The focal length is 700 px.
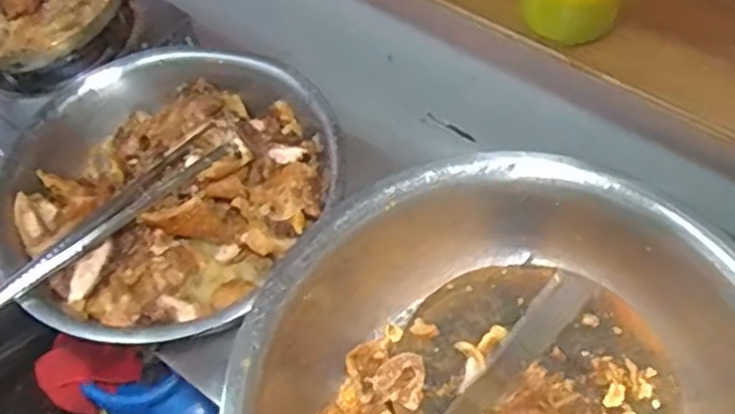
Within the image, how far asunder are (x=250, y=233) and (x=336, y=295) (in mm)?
125

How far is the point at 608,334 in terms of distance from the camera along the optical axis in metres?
0.77

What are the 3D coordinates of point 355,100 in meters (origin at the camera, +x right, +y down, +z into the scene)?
(-0.022, -0.198, 1.298)

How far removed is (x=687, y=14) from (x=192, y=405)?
101.9 cm

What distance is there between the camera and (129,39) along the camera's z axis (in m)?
1.08

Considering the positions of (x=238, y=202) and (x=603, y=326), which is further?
(x=238, y=202)

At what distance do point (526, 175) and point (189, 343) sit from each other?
1.564 ft

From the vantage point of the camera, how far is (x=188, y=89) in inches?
38.68

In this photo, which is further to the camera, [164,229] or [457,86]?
[457,86]

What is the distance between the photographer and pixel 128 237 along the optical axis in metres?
0.88

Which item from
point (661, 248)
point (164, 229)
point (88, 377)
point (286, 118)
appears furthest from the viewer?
point (88, 377)

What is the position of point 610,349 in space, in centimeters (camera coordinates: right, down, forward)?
(26.4, 15.5, 76.3)

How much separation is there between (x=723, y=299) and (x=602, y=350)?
13.7cm

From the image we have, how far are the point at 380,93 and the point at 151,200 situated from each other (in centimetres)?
54.5

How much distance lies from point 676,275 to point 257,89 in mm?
586

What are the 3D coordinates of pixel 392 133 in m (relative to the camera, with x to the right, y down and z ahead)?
(0.045, -0.132, 1.262)

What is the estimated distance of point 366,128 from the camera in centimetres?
128.2

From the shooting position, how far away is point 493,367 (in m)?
0.56

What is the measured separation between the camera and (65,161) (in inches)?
37.92

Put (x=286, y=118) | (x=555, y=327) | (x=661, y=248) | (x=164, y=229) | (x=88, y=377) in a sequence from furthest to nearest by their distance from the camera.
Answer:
(x=88, y=377) → (x=286, y=118) → (x=164, y=229) → (x=661, y=248) → (x=555, y=327)

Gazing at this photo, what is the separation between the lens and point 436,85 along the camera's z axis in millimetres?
1211

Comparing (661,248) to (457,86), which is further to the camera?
(457,86)

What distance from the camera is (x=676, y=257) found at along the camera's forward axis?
2.493 feet
